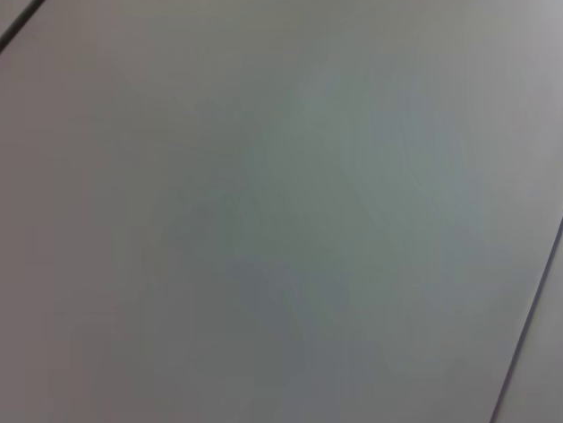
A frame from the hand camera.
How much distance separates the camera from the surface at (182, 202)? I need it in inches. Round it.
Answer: Roughly 11 inches.
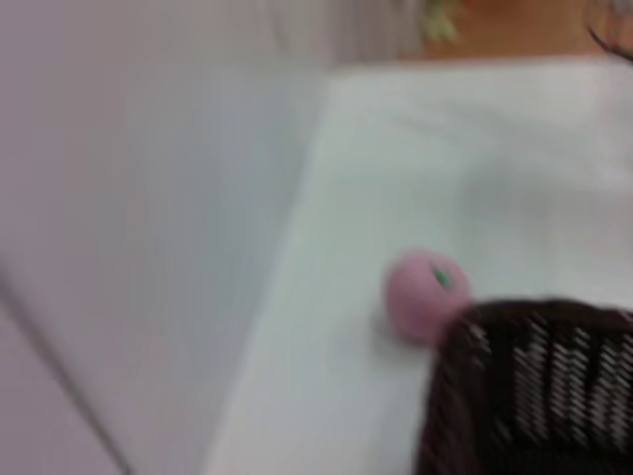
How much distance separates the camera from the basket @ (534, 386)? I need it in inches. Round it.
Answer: Roughly 16 inches.
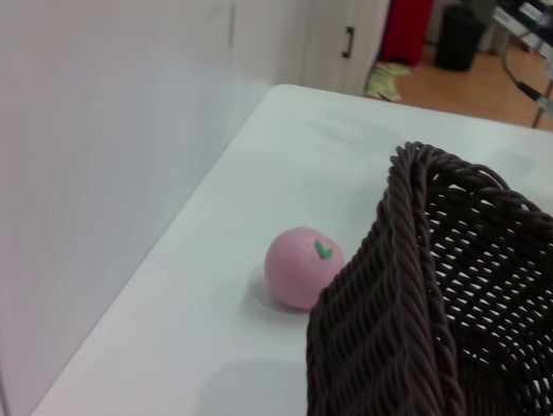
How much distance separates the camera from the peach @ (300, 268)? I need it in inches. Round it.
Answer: Roughly 21 inches.
